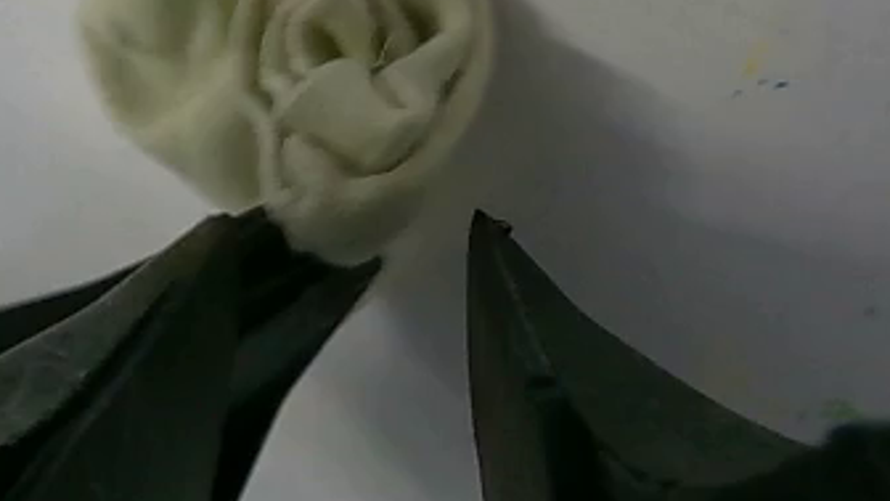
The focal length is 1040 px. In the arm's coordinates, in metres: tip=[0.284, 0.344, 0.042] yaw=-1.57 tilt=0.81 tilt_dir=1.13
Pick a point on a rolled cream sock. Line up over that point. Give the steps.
Rolled cream sock: at (300, 54)
Spot straight below the gripper: (476, 163)
Error right in the image ≈ -0.014 m
Error up in the image ≈ 0.025 m
Image right, in the arm's axes = (cos(yaw), sin(yaw)) = (cos(-1.57), sin(-1.57)) = (0.001, -1.000)
Image up, in the arm's axes = (-sin(yaw), cos(yaw)) = (1.000, 0.001)
Move = error right × image right + error up × image up = -0.014 × (0.001, -1.000) + 0.025 × (1.000, 0.001) = (0.025, 0.014) m
Target = tip + move = (0.284, 0.344) + (0.025, 0.014) = (0.309, 0.358) m
Distance to move = √(0.025² + 0.014²) = 0.029 m
Already lined up (within 0.02 m)? 0.029 ≥ 0.02, so no
